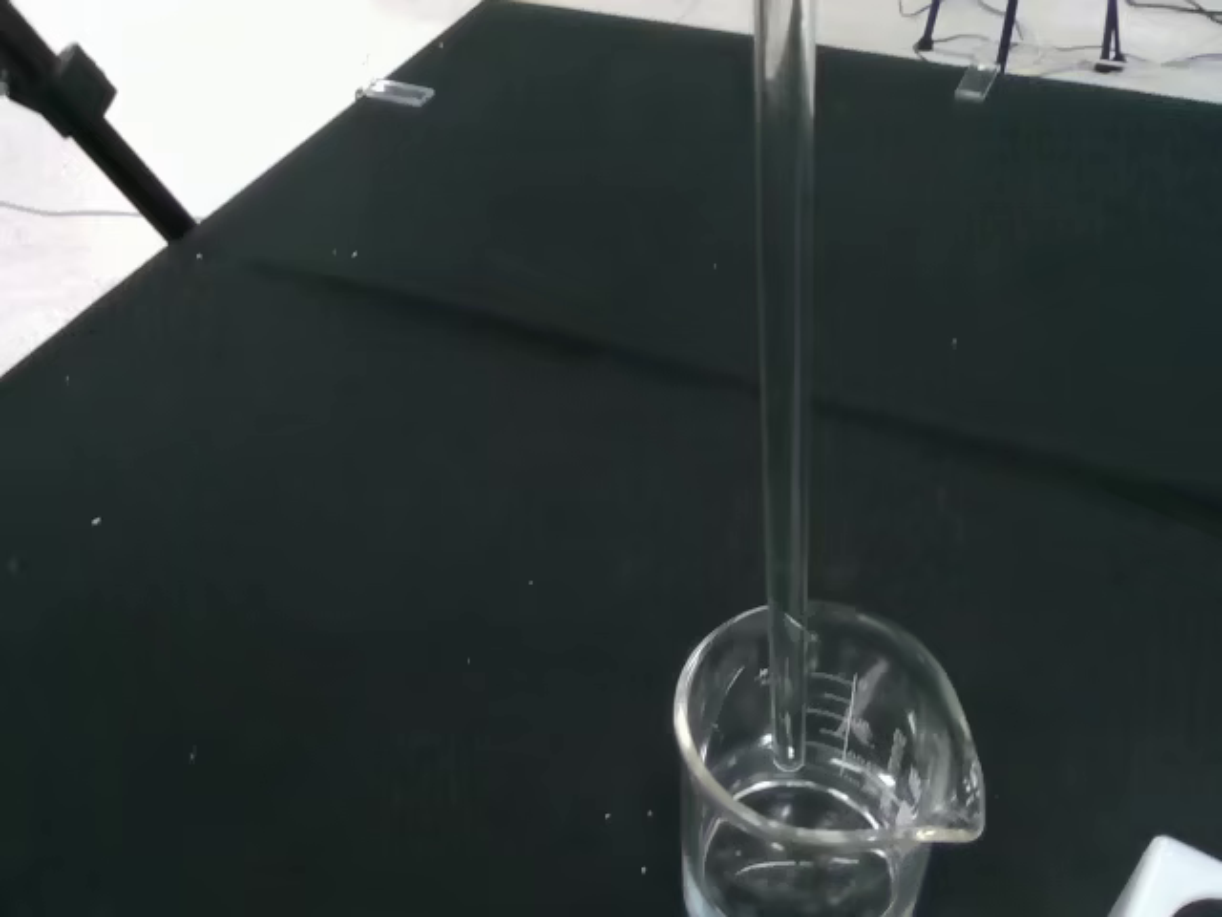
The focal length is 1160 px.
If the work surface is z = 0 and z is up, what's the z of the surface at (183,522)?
It's 0.0 inches up.

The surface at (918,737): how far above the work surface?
Its height is 2.9 inches.

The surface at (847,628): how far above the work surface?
Its height is 3.5 inches.

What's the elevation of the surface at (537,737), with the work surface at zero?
Its height is 0.0 inches.

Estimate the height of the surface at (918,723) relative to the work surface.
It's 3.1 inches up.

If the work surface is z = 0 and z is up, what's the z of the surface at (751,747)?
Its height is 1.8 inches.

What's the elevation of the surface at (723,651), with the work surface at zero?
Its height is 3.6 inches.

